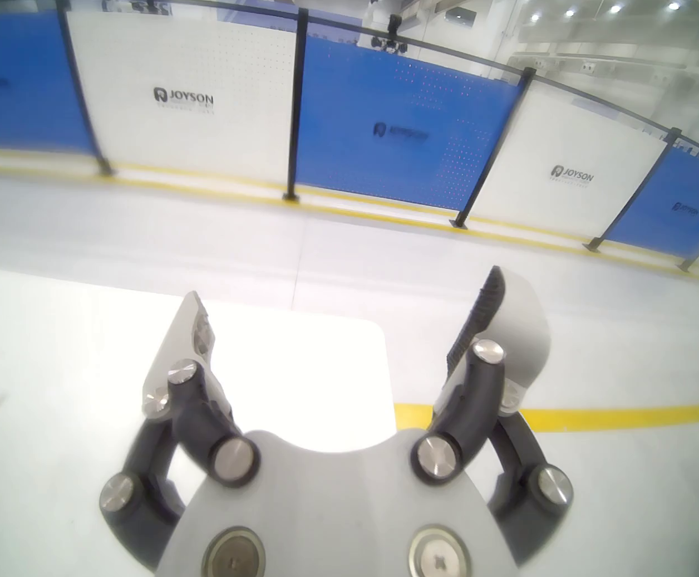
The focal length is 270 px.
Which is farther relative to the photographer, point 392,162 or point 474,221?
point 474,221

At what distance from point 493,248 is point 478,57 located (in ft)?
4.226

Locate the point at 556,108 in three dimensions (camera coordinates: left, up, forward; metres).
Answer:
(-1.463, 1.261, 1.750)

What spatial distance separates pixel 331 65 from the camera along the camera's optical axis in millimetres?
1566

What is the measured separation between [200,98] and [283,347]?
2027 mm

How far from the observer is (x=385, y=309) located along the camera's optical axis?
1.421 m

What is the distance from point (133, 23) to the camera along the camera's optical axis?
1345mm

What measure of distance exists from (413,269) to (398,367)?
71.4cm

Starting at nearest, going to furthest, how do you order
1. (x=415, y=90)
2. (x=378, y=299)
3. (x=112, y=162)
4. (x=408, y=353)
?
1. (x=408, y=353)
2. (x=378, y=299)
3. (x=415, y=90)
4. (x=112, y=162)

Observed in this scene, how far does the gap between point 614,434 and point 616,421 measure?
0.263 feet

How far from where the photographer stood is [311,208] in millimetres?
1981

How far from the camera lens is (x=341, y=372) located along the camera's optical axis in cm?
41.7

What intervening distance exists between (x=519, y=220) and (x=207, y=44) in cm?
269.2

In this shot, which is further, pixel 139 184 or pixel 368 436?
pixel 139 184

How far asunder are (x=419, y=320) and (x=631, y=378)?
4.005 ft

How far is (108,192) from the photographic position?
172.5 cm

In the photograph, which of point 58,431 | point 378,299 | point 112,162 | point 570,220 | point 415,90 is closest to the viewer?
point 58,431

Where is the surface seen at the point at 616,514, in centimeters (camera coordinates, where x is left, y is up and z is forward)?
(-100.3, -85.3, 91.5)

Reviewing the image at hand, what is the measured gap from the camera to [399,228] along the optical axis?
2.006m

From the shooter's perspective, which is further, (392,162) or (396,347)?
(392,162)

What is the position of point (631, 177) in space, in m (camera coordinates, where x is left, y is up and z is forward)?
(-2.378, 0.927, 2.067)

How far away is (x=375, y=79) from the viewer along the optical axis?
63.87 inches

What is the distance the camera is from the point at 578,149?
6.340ft
